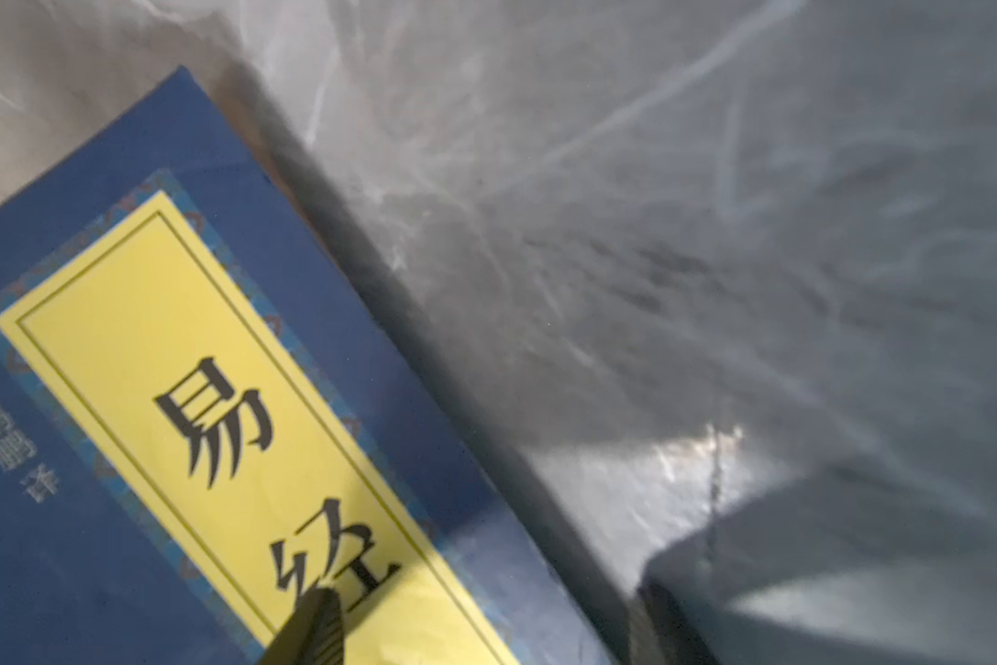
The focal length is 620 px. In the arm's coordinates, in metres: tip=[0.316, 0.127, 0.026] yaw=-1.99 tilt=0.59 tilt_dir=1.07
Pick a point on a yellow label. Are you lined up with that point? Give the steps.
Yellow label: pixel (139, 332)
Where the gripper would land: (493, 594)
Error right in the picture ≈ -0.053 m
Error up in the picture ≈ 0.037 m
Picture right, in the arm's axes = (cos(yaw), sin(yaw)) = (cos(-1.99), sin(-1.99)) = (-0.407, -0.913)
Picture up, in the arm's axes = (-sin(yaw), cos(yaw)) = (0.913, -0.407)
Move = error right · picture right + error up · picture up = -0.053 · (-0.407, -0.913) + 0.037 · (0.913, -0.407) = (0.055, 0.033) m
Goal = tip + move = (0.316, 0.127) + (0.055, 0.033) = (0.371, 0.160) m
Distance to move = √(0.055² + 0.033²) = 0.064 m
Lined up (within 0.02 m)? 0.064 ≥ 0.02, so no
